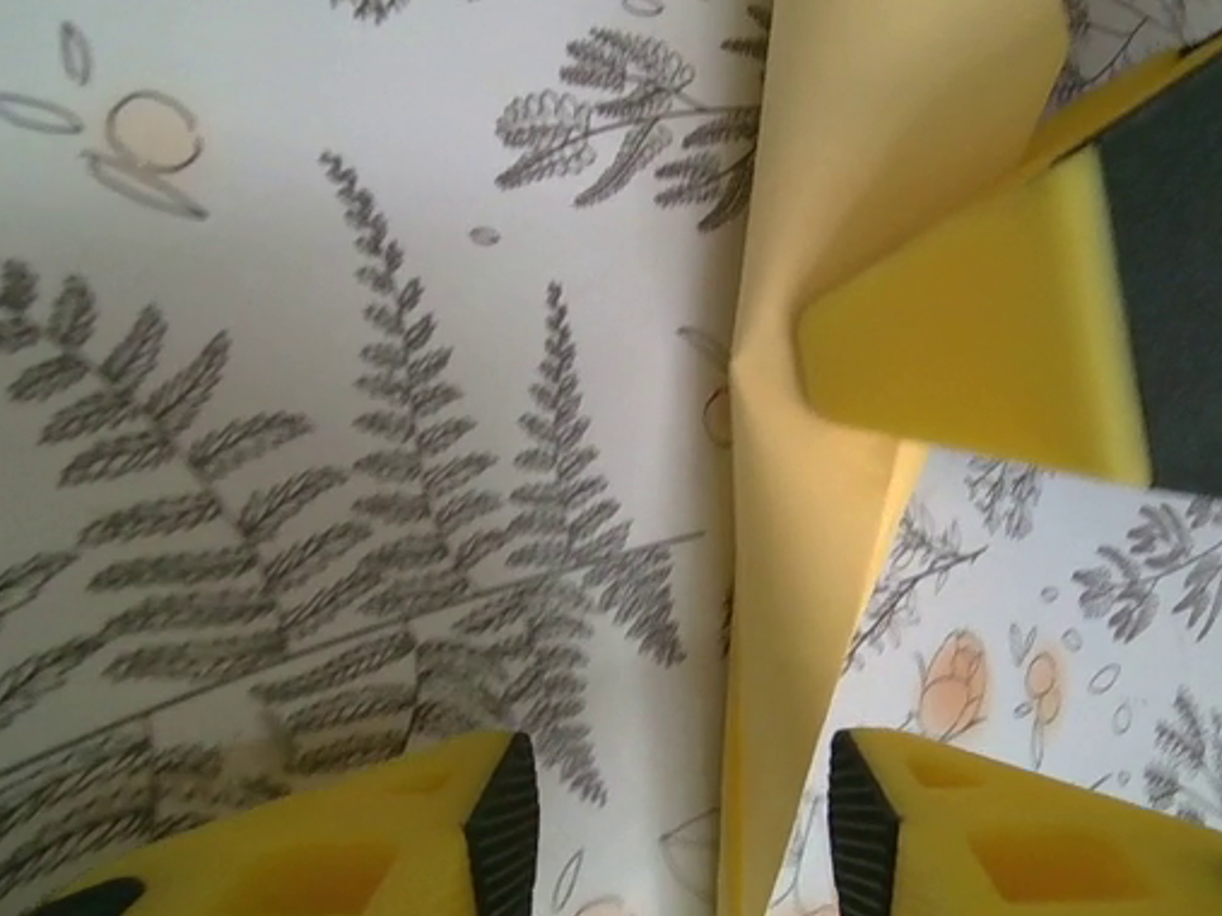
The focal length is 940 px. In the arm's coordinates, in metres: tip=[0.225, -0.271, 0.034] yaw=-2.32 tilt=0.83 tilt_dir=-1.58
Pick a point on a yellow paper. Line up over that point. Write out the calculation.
Yellow paper: pixel (917, 37)
Going straight down, the gripper lands at: (571, 730)
Offset right in the picture ~ 0.031 m
Offset up in the picture ~ 0.081 m
Picture right, in the arm's axes = (cos(yaw), sin(yaw)) = (cos(-2.32), sin(-2.32)) = (-0.681, -0.732)
Picture up, in the arm's axes = (-sin(yaw), cos(yaw)) = (0.732, -0.681)
Move = offset right * picture right + offset up * picture up = 0.031 * (-0.681, -0.732) + 0.081 * (0.732, -0.681) = (0.038, -0.078) m
New position = tip + move = (0.225, -0.271) + (0.038, -0.078) = (0.263, -0.349) m
Distance to move = sqrt(0.038**2 + (-0.078)**2) = 0.087 m
Lined up before the move (within 0.02 m)? 0.087 >= 0.02, so no
